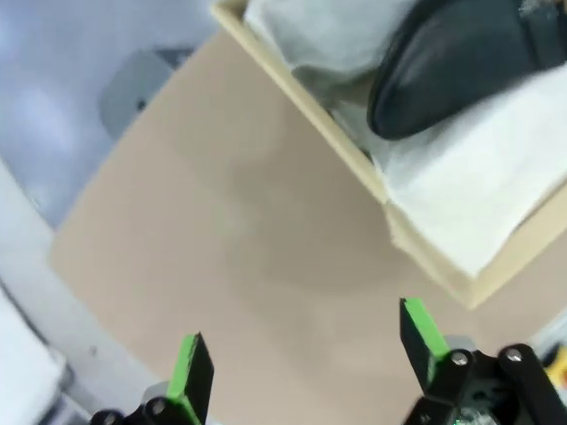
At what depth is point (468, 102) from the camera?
24.8 cm

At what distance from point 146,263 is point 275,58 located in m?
0.323

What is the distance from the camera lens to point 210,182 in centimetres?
41.0

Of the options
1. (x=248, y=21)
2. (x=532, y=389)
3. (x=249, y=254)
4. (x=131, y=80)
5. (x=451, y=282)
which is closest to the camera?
(x=532, y=389)

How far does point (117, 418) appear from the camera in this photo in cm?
8.3

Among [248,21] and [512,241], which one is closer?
[248,21]

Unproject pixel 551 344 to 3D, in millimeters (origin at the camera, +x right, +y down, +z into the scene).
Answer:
(576, 281, 572)

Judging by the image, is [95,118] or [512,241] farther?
[95,118]

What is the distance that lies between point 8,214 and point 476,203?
6.901 ft

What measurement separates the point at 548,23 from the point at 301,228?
33.9cm

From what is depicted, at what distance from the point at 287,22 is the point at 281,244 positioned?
251 millimetres

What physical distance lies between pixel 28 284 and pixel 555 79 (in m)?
2.322

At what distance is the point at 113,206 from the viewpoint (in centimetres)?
43.5

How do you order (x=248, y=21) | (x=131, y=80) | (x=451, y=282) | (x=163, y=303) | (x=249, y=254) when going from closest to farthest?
(x=248, y=21)
(x=451, y=282)
(x=249, y=254)
(x=163, y=303)
(x=131, y=80)

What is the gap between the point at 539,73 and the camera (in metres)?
0.229

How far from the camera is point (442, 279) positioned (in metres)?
0.348

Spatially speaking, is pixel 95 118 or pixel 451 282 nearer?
pixel 451 282

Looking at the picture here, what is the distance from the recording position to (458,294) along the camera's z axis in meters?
0.387

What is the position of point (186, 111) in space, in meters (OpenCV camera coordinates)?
(-0.111, -0.116, 0.388)

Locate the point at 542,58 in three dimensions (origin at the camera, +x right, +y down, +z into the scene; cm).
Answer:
(21.7, -12.7, 22.1)

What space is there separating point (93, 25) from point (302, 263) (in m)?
1.459

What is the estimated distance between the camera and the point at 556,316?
0.413 meters

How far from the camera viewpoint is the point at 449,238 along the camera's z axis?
326 millimetres
